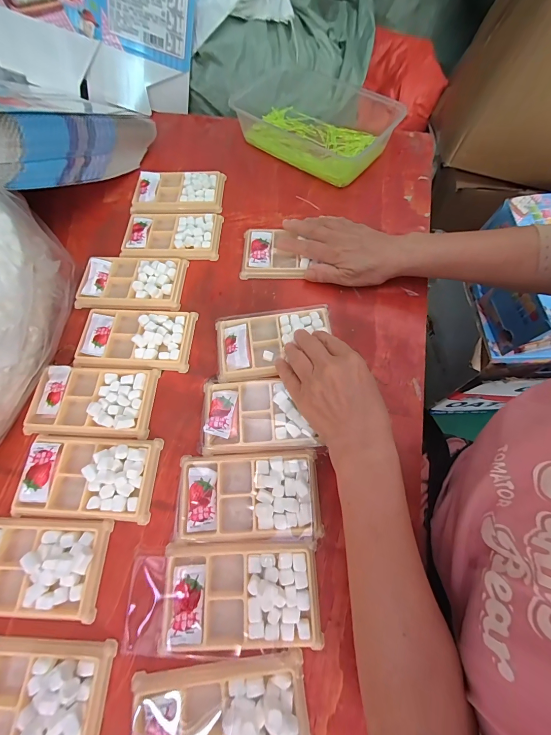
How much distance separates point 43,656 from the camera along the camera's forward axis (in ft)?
0.814

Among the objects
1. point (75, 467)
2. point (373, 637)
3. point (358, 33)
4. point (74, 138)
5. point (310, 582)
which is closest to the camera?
point (373, 637)

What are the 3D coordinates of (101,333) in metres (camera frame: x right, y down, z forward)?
(-0.209, -0.041, 0.364)

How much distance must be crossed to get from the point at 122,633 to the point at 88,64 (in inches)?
31.09

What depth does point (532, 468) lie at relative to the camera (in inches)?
8.04

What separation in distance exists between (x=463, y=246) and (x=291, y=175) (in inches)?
11.13

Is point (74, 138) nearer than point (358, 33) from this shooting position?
Yes

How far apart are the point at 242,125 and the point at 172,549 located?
0.612 m

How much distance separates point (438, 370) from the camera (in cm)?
85.9

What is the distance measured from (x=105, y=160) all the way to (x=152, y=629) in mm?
576

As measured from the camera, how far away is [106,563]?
0.928 ft

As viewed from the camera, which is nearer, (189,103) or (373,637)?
(373,637)

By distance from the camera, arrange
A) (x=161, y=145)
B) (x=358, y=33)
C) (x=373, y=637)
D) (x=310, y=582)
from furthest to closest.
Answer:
(x=358, y=33), (x=161, y=145), (x=310, y=582), (x=373, y=637)

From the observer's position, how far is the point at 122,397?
333 mm

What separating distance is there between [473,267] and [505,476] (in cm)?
22.9

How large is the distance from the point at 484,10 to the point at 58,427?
1325 mm

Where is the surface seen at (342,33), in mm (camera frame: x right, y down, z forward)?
(140, -694, 628)

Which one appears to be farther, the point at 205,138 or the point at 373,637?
the point at 205,138

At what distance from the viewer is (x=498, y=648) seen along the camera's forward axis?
175 millimetres

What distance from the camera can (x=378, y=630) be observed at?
20.3cm

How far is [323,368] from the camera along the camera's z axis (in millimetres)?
273

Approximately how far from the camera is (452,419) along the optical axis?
3.185ft

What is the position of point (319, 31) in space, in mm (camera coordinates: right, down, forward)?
(82, -630, 567)
